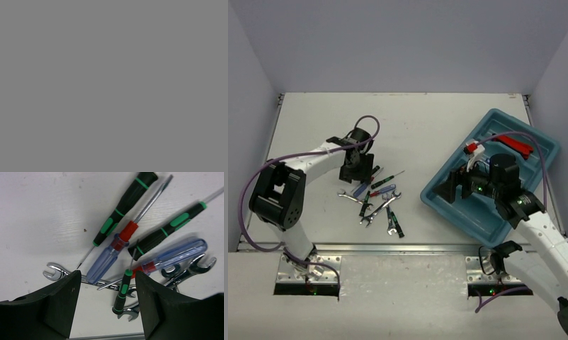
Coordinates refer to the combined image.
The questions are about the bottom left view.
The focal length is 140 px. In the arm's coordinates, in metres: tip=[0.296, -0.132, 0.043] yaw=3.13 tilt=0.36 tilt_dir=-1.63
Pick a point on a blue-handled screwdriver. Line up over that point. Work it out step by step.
Blue-handled screwdriver: pixel (106, 261)
Spot straight below the gripper: (107, 260)
Gap right in the picture: about -0.001 m
Gap up in the picture: about -0.001 m
Picture right, in the arm's axes = (cos(yaw), sin(yaw)) = (cos(3.13), sin(3.13)) = (-1.000, 0.012)
Picture up, in the arm's axes = (-sin(yaw), cos(yaw)) = (-0.012, -1.000)
Move = gap right * picture right + gap up * picture up = -0.001 * (-1.000, 0.012) + (-0.001) * (-0.012, -1.000) = (0.001, 0.001) m
Target = tip + move = (0.296, -0.132) + (0.001, 0.001) = (0.297, -0.131) m
Distance to move = sqrt(0.001^2 + 0.001^2) = 0.001 m
Already lined up (within 0.02 m)? 0.001 < 0.02, so yes
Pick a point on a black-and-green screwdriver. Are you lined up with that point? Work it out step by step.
Black-and-green screwdriver: pixel (122, 293)
Spot straight below the gripper: (107, 260)
Gap right in the picture: about 0.020 m
Gap up in the picture: about -0.052 m
Picture right, in the arm's axes = (cos(yaw), sin(yaw)) = (cos(3.13), sin(3.13)) = (-1.000, 0.012)
Picture up, in the arm's axes = (-sin(yaw), cos(yaw)) = (-0.012, -1.000)
Move = gap right * picture right + gap up * picture up = 0.020 * (-1.000, 0.012) + (-0.052) * (-0.012, -1.000) = (-0.019, 0.052) m
Target = tip + move = (0.296, -0.132) + (-0.019, 0.052) = (0.277, -0.080) m
Distance to move = sqrt((-0.019)^2 + 0.052^2) = 0.055 m
Lined up (within 0.02 m)? 0.055 >= 0.02, so no
